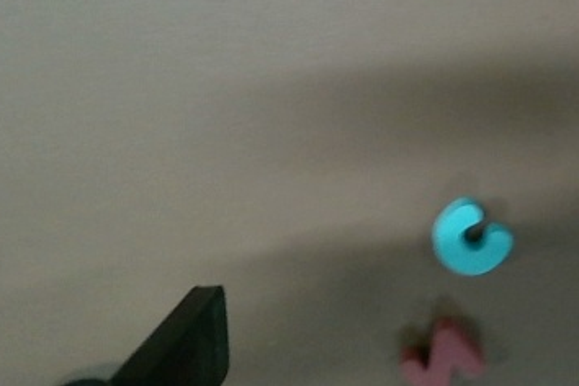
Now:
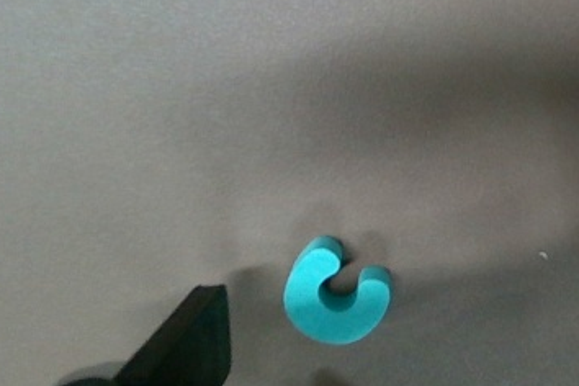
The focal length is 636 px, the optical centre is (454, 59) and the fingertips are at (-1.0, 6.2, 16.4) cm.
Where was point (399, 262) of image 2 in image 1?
[520, 220]
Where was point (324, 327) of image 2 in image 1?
[459, 261]
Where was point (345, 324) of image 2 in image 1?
[475, 261]
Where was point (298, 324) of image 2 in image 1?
[440, 257]
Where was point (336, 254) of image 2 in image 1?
[479, 209]
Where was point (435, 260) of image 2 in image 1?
[551, 220]
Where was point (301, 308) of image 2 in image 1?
[445, 246]
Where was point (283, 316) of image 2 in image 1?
[427, 251]
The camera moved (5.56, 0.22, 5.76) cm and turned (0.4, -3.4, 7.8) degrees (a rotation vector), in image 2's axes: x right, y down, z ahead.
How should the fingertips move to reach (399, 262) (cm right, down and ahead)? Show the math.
Match in image 1: (520, 220)
Lens distortion: small
Without the rotation = (520, 220) rotated by (-0.4, 3.4, -7.8) degrees = (580, 213)
Disparity in x = 580 − 399 = 181 px
Pixels from centre = 580 − 454 = 126 px
Depth = (focal length × move right − pixels from centre × move ahead) / disparity = (636 × 5.56 − 126 × 5.76) / 181 = (3536.16 − 725.76) / 181 = 2810.4 / 181 = 15.5 cm
Right of the camera = (x − centre x) × depth / focal length = (399 − 454) × 15.5 / 636 = -1.3 cm
Down from the camera = (y − centre y) × depth / focal length = (262 − 59) × 15.5 / 636 = 4.9 cm
Offset = (right, down, depth) − fingertips = (-1.3, 4.9, 15.5) − (-1.0, 6.2, 16.4) = (-0.3, -1.3, -0.9) cm
Between the fingers? maybe
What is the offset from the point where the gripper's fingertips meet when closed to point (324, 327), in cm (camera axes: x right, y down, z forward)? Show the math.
Match in image 1: (459, 261)
Lens distortion: small
Without the rotation = (459, 261) rotated by (-0.4, 3.4, -7.8) degrees = (525, 261)
Disparity in x = 525 − 324 = 201 px
Pixels from centre = 525 − 454 = 71 px
Depth = (focal length × move right − pixels from centre × move ahead) / disparity = (636 × 5.56 − 71 × 5.76) / 201 = (3536.16 − 408.96) / 201 = 3127.2 / 201 = 15.6 cm
Right of the camera = (x − centre x) × depth / focal length = (324 − 454) × 15.6 / 636 = -3.2 cm
Down from the camera = (y − centre y) × depth / focal length = (327 − 59) × 15.6 / 636 = 6.6 cm
Offset = (right, down, depth) − fingertips = (-3.2, 6.6, 15.6) − (-1.0, 6.2, 16.4) = (-2.2, 0.4, -0.8) cm
Between the fingers? maybe
